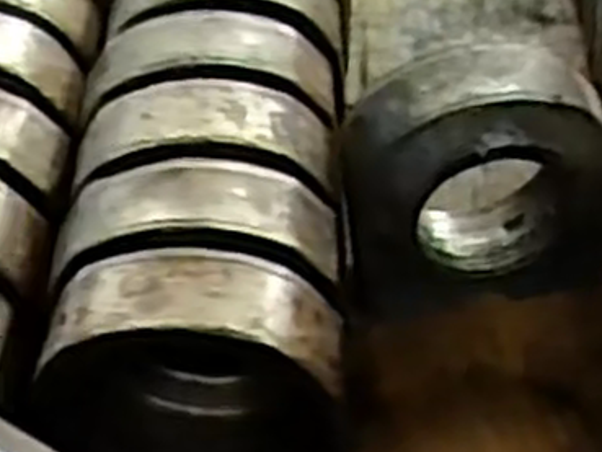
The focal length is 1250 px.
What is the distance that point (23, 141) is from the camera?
109.0cm

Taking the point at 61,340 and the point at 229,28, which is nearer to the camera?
the point at 61,340

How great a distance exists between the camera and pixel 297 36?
1.166 meters

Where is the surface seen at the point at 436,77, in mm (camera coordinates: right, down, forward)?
(113, -123, 1042)

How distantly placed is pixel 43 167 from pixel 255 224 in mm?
243

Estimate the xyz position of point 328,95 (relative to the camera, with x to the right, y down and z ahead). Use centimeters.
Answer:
(2.6, -11.8, 114.7)

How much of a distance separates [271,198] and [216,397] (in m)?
0.169

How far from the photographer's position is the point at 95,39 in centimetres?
123.2

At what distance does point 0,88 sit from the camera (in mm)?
1110

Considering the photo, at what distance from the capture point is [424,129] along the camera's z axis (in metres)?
1.020

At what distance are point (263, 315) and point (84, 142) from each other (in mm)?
283

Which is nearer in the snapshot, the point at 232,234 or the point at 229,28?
the point at 232,234

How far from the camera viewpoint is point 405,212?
1063 mm

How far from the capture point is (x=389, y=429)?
1.097 metres

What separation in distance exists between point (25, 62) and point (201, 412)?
369mm

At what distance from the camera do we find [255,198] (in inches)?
37.84

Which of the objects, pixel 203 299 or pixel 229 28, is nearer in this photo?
pixel 203 299

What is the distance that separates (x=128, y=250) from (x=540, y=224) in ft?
1.306

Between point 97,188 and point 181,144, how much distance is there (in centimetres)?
7.7

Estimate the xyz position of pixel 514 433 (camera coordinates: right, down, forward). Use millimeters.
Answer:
(183, 177, 1052)

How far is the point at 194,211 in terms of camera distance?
0.946 meters
